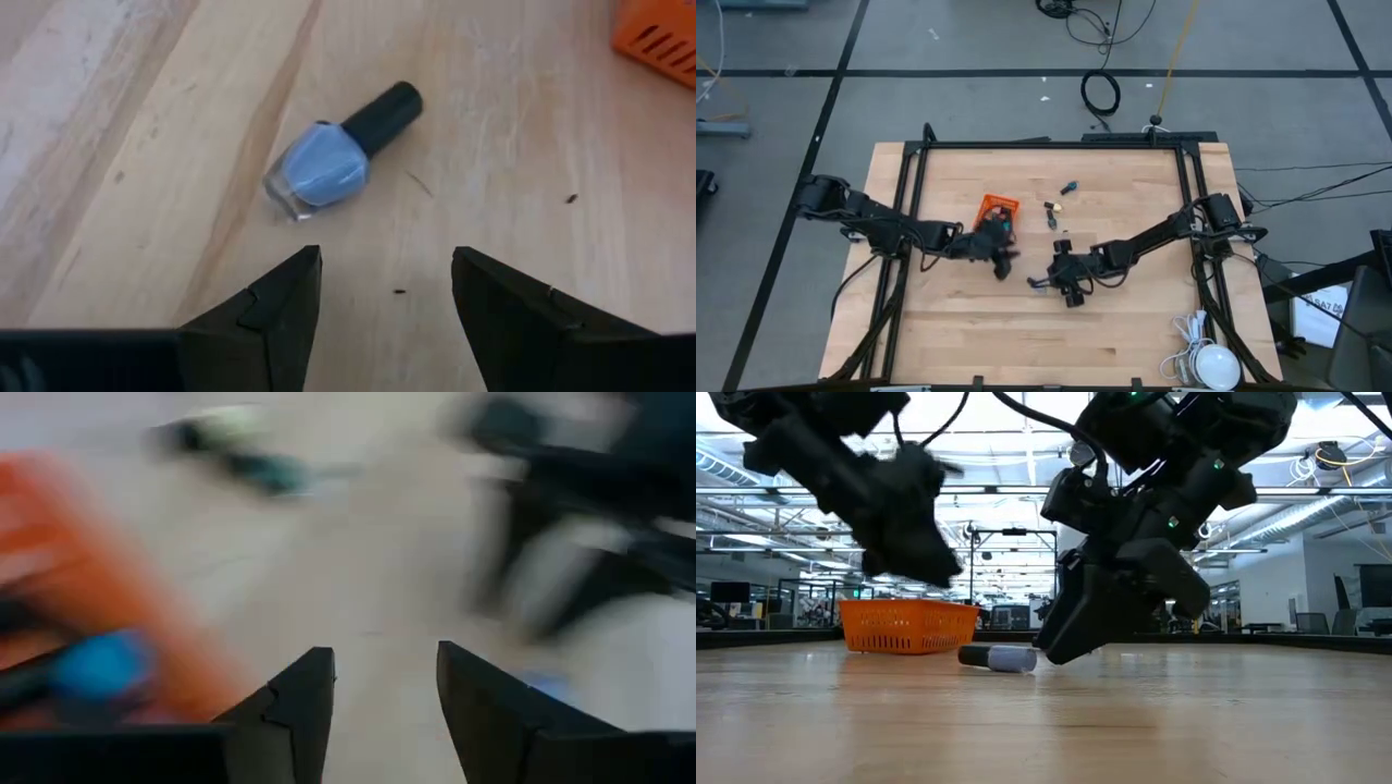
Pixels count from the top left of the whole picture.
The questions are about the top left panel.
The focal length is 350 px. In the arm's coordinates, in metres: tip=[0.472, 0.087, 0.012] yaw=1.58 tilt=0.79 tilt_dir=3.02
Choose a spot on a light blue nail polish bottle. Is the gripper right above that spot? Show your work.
Light blue nail polish bottle: pixel (324, 165)
Where the gripper would land: (381, 262)
Offset right in the image ≈ -0.021 m
Offset up in the image ≈ 0.024 m
Image right, in the arm's axes = (cos(yaw), sin(yaw)) = (cos(1.58), sin(1.58)) = (-0.009, 1.000)
Image up, in the arm's axes = (-sin(yaw), cos(yaw)) = (-1.000, -0.009)
Move = offset right × image right + offset up × image up = -0.021 × (-0.009, 1.000) + 0.024 × (-1.000, -0.009) = (-0.024, -0.021) m
Goal = tip + move = (0.472, 0.087) + (-0.024, -0.021) = (0.448, 0.066) m
Distance to move = √((-0.024)² + (-0.021)²) = 0.032 m
Lined up (within 0.02 m)? 0.032 ≥ 0.02, so no
